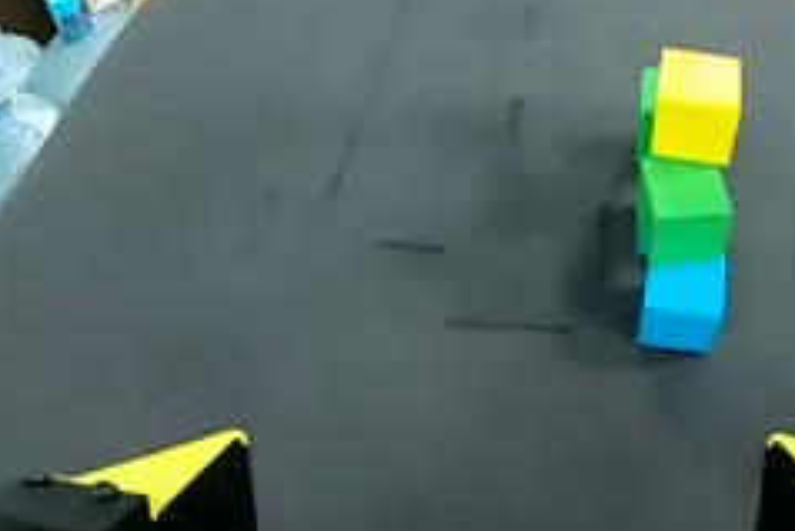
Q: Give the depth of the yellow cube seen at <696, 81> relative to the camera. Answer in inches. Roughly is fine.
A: 10in
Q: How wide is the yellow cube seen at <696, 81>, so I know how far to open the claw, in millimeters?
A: 31mm
